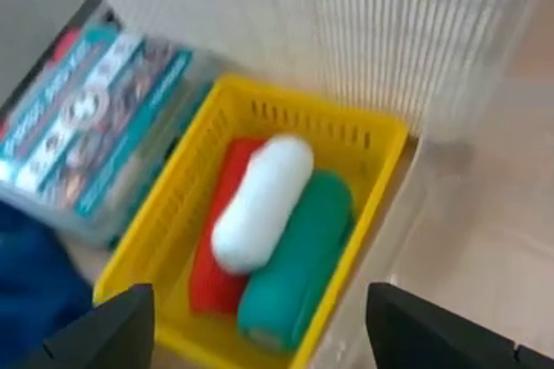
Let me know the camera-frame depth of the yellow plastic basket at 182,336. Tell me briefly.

Estimated at 25.6 cm.

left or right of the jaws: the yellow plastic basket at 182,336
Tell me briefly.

Left.

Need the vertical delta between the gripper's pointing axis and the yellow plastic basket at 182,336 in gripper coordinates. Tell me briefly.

The yellow plastic basket at 182,336 is 9.1 cm down.

